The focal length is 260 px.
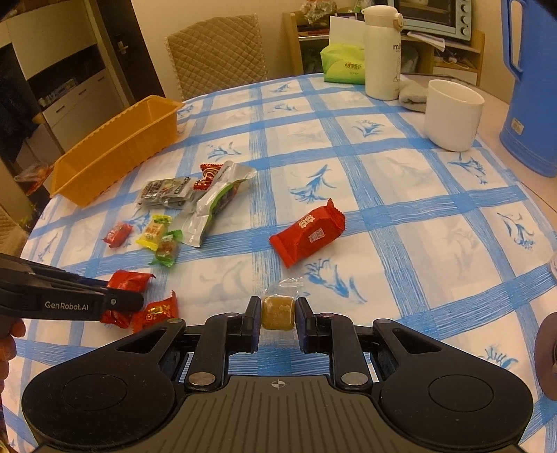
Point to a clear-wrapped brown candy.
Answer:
(277, 313)

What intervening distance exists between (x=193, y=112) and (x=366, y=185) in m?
0.421

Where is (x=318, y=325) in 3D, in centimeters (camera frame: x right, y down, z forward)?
(1.6, 3.3, 9.8)

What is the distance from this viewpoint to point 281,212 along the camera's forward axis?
10.50 inches

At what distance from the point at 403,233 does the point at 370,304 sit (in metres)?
0.081

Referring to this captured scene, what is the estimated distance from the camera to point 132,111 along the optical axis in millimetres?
463

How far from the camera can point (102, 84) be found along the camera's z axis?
2005mm

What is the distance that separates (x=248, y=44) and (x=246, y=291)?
1.157m

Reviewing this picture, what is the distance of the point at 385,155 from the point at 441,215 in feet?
0.373

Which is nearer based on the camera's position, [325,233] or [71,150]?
[325,233]

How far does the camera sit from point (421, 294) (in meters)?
0.186

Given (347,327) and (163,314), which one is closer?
(347,327)

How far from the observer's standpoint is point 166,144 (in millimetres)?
411

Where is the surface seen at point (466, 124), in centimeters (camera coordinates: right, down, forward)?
(24.1, -15.0, 24.4)

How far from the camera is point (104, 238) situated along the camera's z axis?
0.274 m

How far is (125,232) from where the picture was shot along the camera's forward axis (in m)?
0.282

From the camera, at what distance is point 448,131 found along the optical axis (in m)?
0.268

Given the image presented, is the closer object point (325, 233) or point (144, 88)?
point (325, 233)
